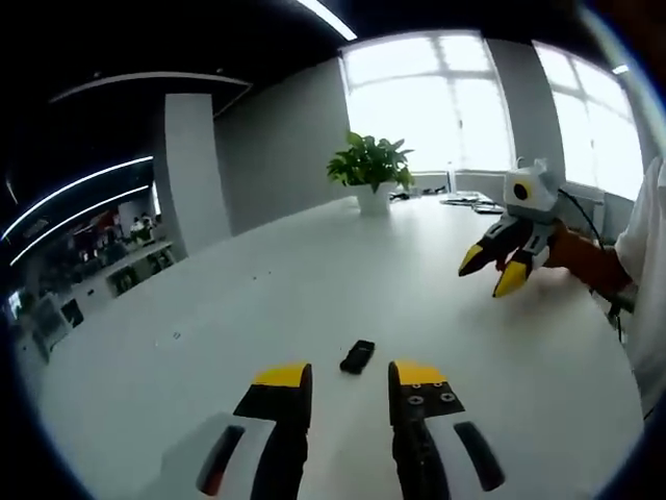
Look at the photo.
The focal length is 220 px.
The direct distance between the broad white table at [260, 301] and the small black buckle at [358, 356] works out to 20 centimetres.
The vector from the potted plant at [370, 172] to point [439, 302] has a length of 67 centimetres.
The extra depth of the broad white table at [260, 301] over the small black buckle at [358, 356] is 14 centimetres.
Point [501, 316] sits 21 centimetres from the camera.
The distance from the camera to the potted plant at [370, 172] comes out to 80 centimetres.
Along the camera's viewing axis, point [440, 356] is 18 centimetres out.
